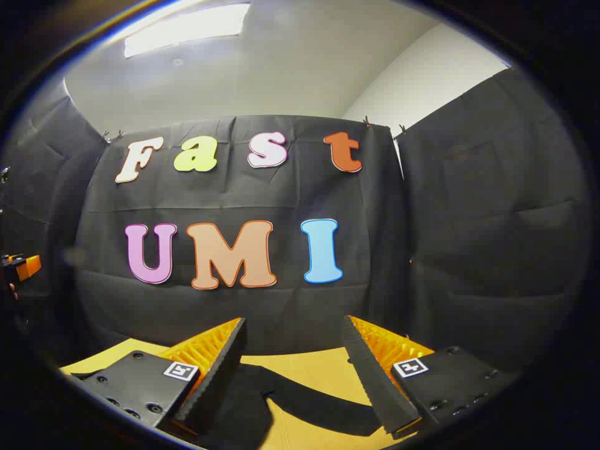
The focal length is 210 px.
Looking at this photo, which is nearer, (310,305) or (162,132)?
(310,305)

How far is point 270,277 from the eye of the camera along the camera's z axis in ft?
2.56

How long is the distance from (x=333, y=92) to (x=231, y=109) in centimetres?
125.5

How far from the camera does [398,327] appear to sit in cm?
82.1

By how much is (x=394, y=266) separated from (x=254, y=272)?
648 millimetres

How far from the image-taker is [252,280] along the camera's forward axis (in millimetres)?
768

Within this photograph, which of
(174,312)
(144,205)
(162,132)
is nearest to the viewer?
(174,312)

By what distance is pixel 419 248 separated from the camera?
940 mm

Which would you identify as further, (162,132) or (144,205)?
(162,132)

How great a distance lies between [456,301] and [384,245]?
479 mm

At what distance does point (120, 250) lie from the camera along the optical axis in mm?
710

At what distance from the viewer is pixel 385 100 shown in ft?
4.96

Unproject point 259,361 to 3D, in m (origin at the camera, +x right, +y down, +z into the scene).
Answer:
(-0.150, 0.596, 0.621)

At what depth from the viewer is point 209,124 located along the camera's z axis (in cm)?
104.3

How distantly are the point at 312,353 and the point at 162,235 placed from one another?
0.87 metres

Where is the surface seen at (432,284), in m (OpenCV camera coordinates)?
(0.656, 0.306, 0.814)

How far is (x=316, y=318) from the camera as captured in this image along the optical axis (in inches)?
29.77
